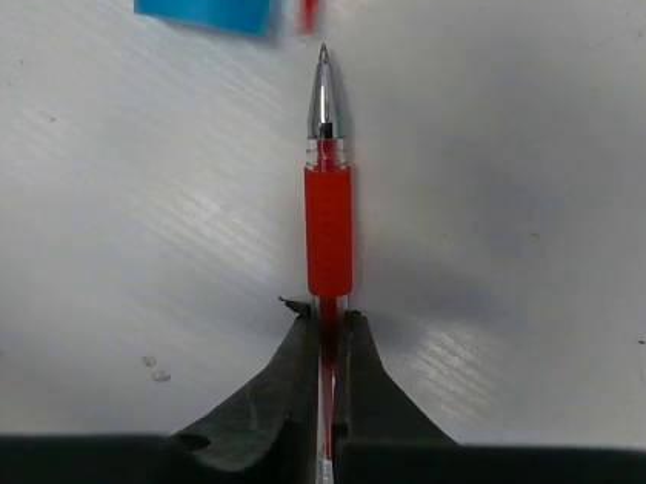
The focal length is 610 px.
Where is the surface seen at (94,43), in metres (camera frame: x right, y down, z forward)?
(-0.048, -0.042, 0.130)

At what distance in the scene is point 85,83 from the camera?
0.438 ft

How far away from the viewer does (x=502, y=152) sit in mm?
129

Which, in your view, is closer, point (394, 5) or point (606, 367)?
point (394, 5)

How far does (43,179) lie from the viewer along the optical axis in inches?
5.59

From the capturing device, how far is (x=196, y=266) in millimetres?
146

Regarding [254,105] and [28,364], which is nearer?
[254,105]

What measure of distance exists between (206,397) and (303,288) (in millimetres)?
41

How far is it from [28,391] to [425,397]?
0.345 feet

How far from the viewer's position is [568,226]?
5.25 inches

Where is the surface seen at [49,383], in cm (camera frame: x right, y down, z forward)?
(-7.2, 3.7, 16.2)

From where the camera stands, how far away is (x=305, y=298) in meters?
0.146

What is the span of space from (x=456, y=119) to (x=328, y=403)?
0.225 ft

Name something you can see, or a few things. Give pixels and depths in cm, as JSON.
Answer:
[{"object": "thin red pen", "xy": [329, 218], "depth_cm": 13.2}]

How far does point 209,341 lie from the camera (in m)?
0.153

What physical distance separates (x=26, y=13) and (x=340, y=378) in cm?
10.0

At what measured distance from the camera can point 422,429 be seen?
8.0 cm

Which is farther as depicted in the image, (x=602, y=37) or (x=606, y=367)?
(x=606, y=367)
